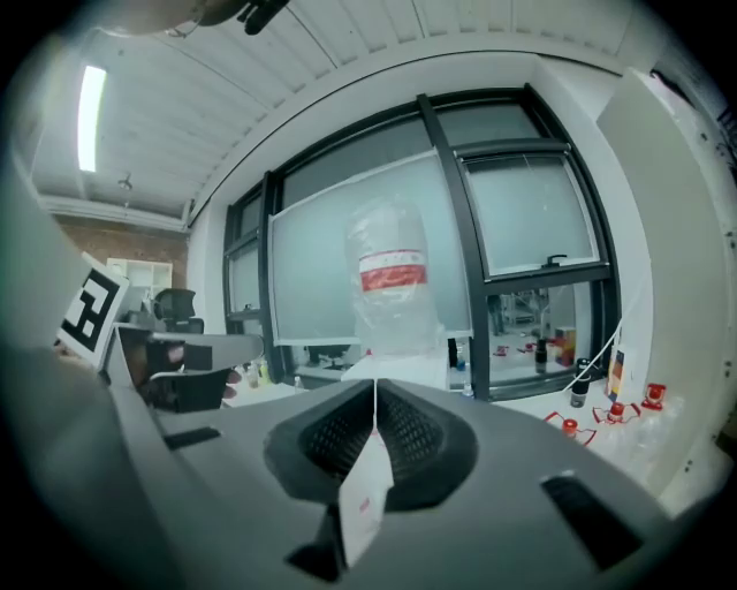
Operator: From the camera's point of view, is the bottle at x=394, y=289 or the surface at x=494, y=341 farther away?
Robot: the surface at x=494, y=341
Operator: Identify the one closer to the camera: the surface at x=301, y=261 or the surface at x=241, y=255.
Robot: the surface at x=301, y=261
Operator: Where along the depth axis is the surface at x=250, y=218, counting from the camera?
Robot: 178.7cm
Operator: What is the distance between the camera and the surface at x=513, y=212?
Robot: 77.7cm
Operator: From where this photo was taken, how far away is the surface at x=409, y=308?
Robot: 45.3cm
Operator: Where along the depth axis is the surface at x=275, y=300, counting from the camera?
Robot: 146.0cm
Operator: How far do you reckon the surface at x=409, y=308 is from the bottle at x=394, y=289?
Robot: 6.4cm
Operator: How much distance lies between the surface at x=301, y=261 and the surface at x=275, y=300, point to point?
Robot: 45.9cm
